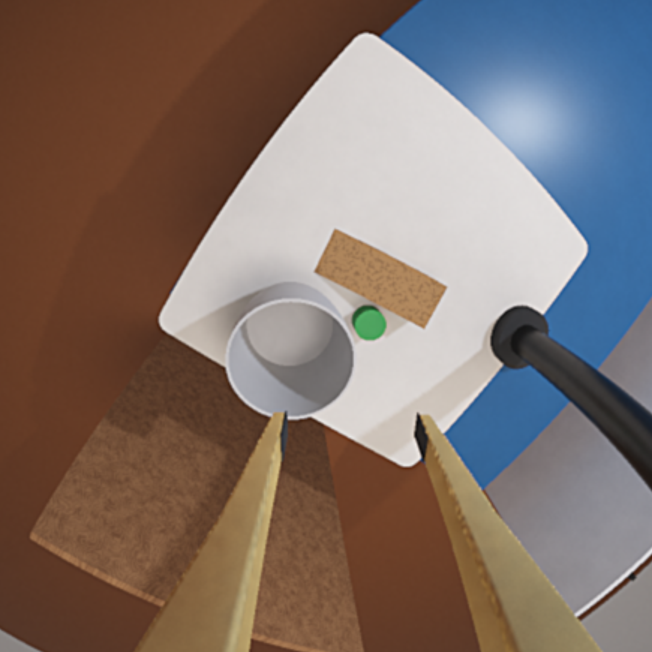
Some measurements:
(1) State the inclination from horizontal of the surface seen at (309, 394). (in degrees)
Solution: 88
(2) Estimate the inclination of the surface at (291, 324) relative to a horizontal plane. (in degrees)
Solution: 0
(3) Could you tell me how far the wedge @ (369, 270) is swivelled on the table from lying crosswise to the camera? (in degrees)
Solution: 26
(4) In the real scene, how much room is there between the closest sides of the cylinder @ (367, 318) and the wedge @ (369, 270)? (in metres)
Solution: 0.007
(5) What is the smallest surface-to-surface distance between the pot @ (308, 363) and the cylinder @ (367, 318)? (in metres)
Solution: 0.017
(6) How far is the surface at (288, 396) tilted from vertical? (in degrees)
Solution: 2
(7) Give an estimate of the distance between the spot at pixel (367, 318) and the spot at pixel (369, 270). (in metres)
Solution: 0.055
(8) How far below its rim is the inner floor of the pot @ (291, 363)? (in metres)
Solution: 0.107
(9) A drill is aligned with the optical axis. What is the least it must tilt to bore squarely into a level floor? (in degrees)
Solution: 20
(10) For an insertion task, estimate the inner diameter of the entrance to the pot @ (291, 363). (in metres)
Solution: 0.119
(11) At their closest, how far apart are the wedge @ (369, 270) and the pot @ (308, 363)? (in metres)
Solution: 0.016
